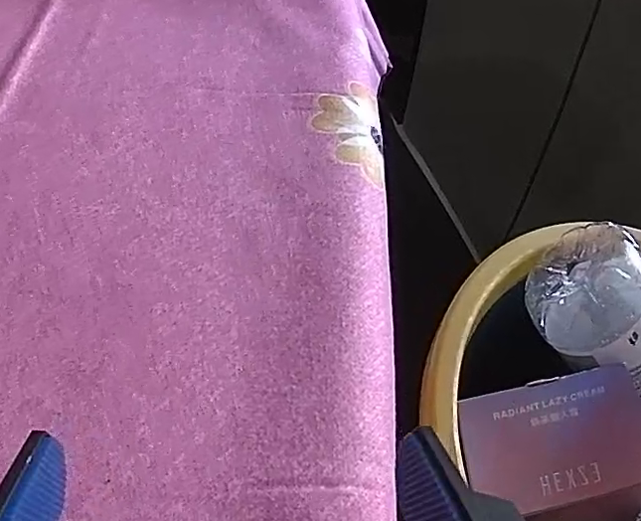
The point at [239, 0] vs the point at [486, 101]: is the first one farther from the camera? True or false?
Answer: False.
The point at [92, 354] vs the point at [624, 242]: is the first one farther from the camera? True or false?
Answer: False.
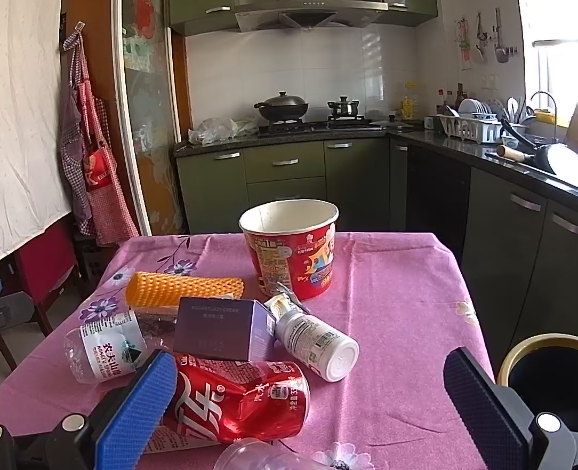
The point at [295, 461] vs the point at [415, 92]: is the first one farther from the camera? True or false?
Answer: False.
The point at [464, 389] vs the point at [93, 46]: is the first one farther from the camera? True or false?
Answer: False.
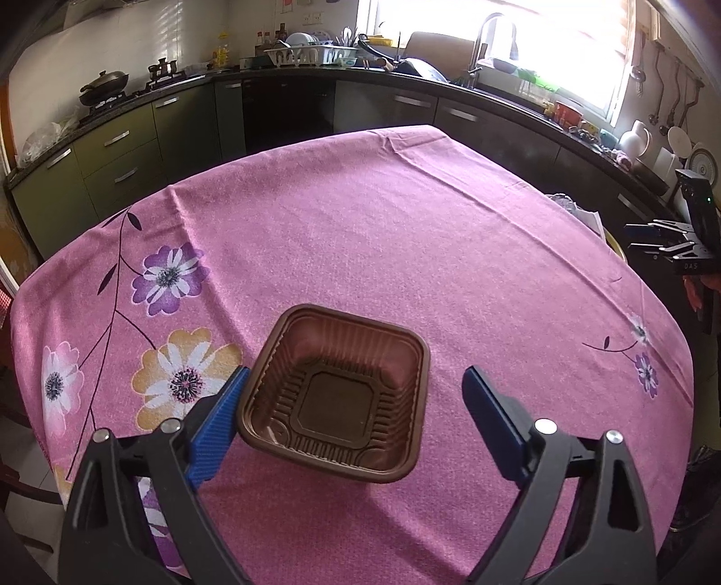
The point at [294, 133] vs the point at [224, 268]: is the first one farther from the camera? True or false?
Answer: True.
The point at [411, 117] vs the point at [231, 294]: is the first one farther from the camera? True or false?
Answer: True.
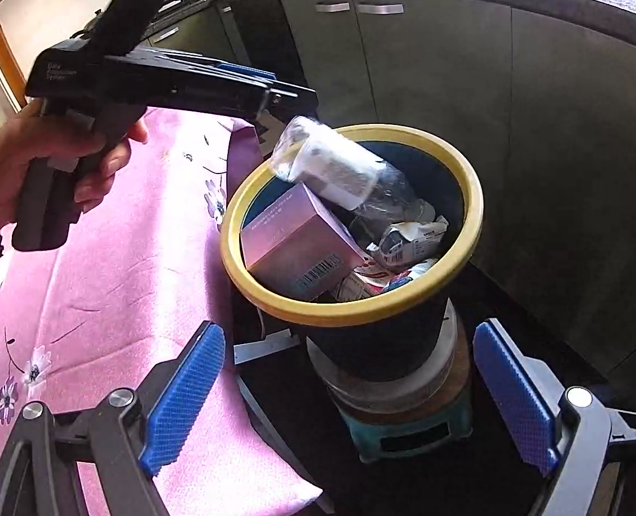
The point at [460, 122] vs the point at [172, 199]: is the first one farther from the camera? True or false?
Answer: True.
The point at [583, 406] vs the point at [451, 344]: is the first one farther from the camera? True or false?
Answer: False.
